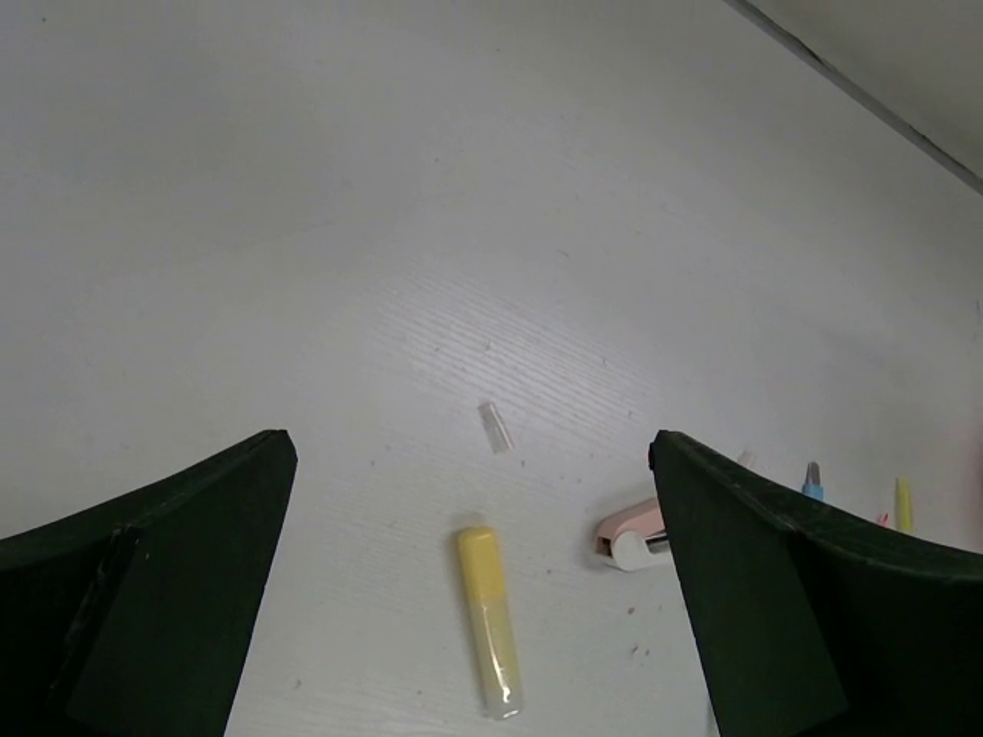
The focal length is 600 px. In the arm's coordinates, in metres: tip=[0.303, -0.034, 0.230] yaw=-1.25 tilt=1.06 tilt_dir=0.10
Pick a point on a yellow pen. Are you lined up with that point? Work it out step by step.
Yellow pen: at (483, 575)
Where the gripper would land if lowered vertically: (349, 451)
Offset right in the picture ≈ 0.080 m
Offset up in the picture ≈ -0.074 m
Picture right, in the arm's axes = (cos(yaw), sin(yaw)) = (cos(-1.25), sin(-1.25)) = (0.315, -0.949)
Picture up, in the arm's axes = (-sin(yaw), cos(yaw)) = (0.949, 0.315)
Move = offset right × picture right + offset up × picture up = 0.080 × (0.315, -0.949) + (-0.074) × (0.949, 0.315) = (-0.045, -0.099) m
Goal = tip + move = (0.303, -0.034) + (-0.045, -0.099) = (0.258, -0.133) m
Distance to move = √((-0.045)² + (-0.099)²) = 0.109 m
Lined up (within 0.02 m)? 0.109 ≥ 0.02, so no
